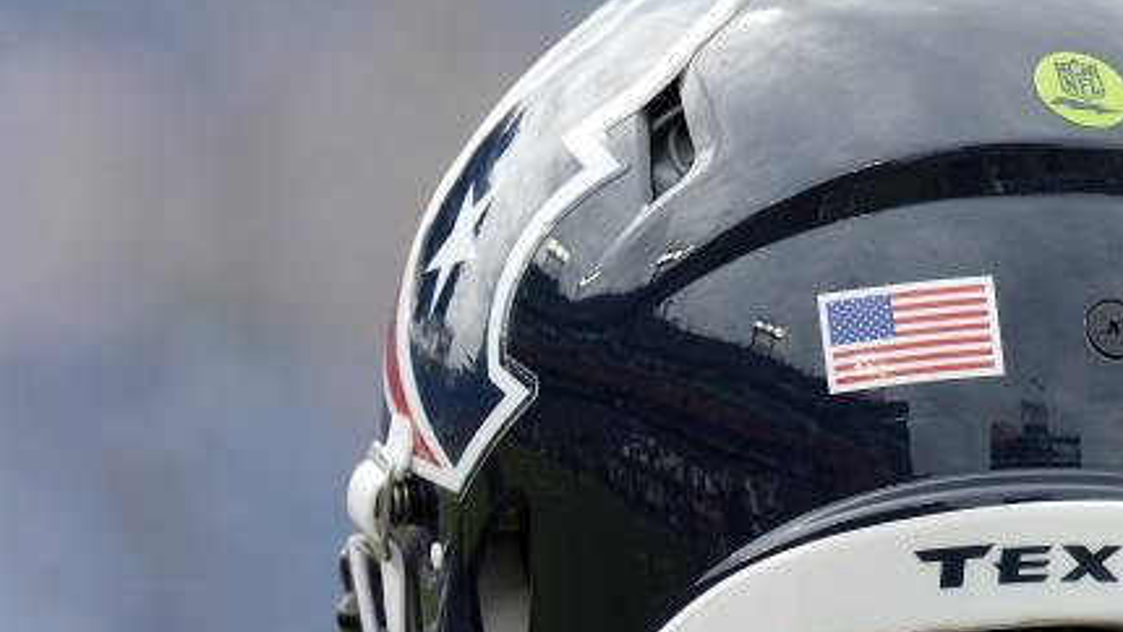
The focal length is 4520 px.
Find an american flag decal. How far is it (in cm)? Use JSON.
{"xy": [910, 332], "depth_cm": 110.7}
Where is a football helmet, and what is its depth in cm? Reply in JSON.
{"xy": [857, 395], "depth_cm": 110.1}
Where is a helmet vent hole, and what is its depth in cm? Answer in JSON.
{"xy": [505, 599], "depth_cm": 119.8}
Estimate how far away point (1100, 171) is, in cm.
113.5
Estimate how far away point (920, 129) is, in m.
1.131
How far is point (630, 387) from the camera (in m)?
1.128
